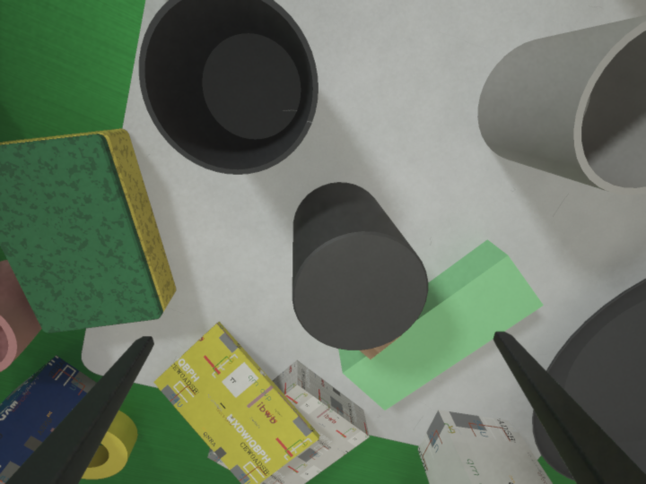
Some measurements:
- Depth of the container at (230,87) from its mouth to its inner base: 6.9 cm
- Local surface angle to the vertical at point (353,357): 0°
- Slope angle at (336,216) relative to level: 90°
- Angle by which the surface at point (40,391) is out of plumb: 0°
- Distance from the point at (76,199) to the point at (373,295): 15.6 cm
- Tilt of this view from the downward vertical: 23°
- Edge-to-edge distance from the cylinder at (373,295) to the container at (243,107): 3.5 cm
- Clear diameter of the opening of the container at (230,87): 5.8 cm
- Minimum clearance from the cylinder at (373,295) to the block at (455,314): 4.7 cm
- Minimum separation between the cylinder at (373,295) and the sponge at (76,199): 8.3 cm
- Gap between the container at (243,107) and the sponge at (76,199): 4.4 cm
